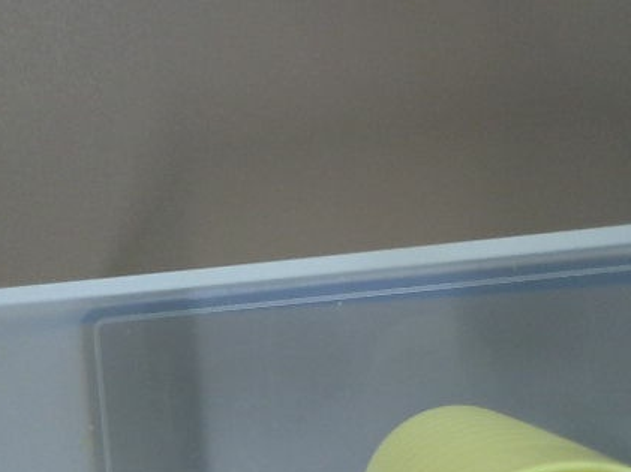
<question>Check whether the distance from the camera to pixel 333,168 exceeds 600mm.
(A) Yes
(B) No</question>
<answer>(B) No</answer>
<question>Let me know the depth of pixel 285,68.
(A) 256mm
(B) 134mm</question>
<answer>(A) 256mm</answer>
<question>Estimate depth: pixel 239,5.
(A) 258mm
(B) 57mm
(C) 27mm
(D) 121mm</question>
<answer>(A) 258mm</answer>
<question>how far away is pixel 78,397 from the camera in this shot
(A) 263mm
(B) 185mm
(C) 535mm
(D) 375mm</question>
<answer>(A) 263mm</answer>
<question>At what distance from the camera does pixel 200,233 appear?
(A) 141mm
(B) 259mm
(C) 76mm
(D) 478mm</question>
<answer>(B) 259mm</answer>
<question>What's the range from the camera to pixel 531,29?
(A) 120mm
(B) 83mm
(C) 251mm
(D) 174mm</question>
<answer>(C) 251mm</answer>
